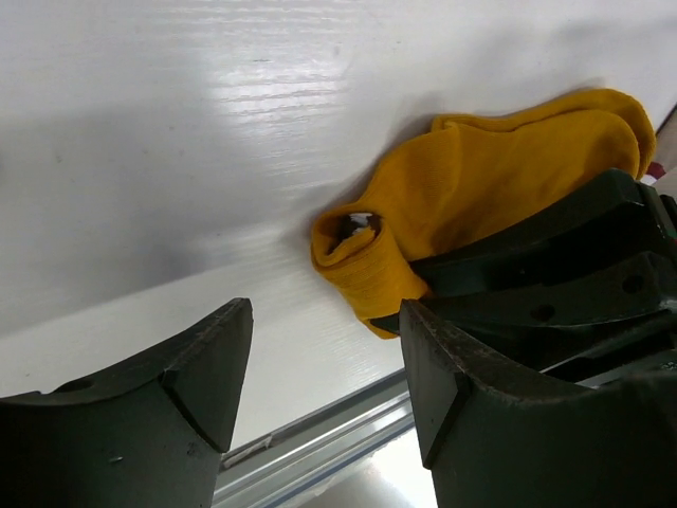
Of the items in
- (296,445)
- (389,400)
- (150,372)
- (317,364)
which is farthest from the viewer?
(389,400)

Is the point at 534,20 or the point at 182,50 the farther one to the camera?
the point at 534,20

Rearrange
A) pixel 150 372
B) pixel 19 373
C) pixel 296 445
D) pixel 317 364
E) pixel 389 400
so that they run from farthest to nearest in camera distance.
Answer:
1. pixel 389 400
2. pixel 296 445
3. pixel 317 364
4. pixel 19 373
5. pixel 150 372

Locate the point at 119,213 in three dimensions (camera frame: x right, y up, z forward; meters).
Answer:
(-0.071, 0.015, 0.130)

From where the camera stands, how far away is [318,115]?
0.489ft

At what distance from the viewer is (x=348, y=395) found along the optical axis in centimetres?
28.4

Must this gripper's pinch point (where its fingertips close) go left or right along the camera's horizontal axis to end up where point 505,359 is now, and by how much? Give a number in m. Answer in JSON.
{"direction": "right", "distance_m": 0.041}

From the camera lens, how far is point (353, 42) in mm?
140

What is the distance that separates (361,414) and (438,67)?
245 mm

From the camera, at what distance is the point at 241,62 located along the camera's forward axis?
125mm

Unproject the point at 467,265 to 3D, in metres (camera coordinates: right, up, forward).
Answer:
(0.060, -0.002, 0.196)

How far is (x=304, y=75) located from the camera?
0.138 m

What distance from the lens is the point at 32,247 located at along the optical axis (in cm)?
12.2

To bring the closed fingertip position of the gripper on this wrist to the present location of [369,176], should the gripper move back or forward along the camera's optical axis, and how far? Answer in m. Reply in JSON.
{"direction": "forward", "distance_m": 0.030}

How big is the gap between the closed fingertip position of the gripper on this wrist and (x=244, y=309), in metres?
0.029

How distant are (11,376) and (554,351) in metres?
0.212

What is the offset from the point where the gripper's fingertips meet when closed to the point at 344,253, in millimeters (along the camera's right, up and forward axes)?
(7, 19, 28)

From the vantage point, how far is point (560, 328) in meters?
0.176

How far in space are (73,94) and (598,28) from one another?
9.18 inches

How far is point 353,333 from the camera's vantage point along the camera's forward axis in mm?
243

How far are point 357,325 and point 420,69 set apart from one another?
0.456 feet

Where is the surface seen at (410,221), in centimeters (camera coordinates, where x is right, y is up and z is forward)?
(3.4, 1.8, 20.0)

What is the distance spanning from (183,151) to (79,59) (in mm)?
35

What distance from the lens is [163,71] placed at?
0.377 ft

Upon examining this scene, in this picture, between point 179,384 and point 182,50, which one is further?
point 182,50

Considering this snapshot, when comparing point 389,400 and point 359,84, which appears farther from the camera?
point 389,400

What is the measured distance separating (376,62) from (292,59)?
0.034 m
